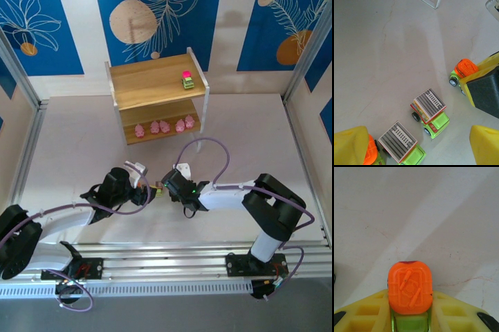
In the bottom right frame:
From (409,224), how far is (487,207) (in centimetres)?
7.0

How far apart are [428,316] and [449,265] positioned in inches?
1.78

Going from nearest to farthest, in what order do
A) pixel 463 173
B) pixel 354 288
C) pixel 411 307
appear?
pixel 411 307 → pixel 354 288 → pixel 463 173

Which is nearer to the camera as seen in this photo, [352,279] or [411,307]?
[411,307]

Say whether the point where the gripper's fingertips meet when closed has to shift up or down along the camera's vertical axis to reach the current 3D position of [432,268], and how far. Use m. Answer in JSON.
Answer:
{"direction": "up", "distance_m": 0.018}

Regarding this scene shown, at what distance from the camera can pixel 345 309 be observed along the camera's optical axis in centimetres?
6.4

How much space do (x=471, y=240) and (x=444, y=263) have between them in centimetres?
3.1

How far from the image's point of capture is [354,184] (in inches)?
4.95

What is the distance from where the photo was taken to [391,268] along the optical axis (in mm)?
75

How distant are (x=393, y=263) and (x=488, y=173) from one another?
121 mm

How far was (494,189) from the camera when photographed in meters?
0.126

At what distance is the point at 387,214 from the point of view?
0.392ft

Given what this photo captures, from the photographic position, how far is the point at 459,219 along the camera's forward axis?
11.9 centimetres

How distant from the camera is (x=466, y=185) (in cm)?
12.6

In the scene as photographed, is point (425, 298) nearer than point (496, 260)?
Yes

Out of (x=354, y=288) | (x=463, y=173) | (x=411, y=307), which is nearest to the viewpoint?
(x=411, y=307)

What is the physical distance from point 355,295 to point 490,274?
0.109m

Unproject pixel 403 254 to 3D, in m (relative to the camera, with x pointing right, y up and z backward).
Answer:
(-0.011, -0.004, -0.113)

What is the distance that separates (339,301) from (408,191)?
112 millimetres

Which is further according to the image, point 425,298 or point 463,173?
point 463,173

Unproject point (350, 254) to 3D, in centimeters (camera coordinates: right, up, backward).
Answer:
(-5.6, -0.5, -11.2)

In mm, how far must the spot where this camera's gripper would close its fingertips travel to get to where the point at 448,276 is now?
35

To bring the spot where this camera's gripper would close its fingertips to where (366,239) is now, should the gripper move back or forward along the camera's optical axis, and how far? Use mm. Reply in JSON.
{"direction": "forward", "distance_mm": 21}

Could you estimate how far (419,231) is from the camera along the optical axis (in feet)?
0.383

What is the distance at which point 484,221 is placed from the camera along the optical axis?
11.9 cm

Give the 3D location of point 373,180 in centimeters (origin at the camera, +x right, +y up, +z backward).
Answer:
(-4.1, 6.6, -12.7)

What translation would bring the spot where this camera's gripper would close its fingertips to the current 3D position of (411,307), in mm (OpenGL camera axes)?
(1, 4, 24)
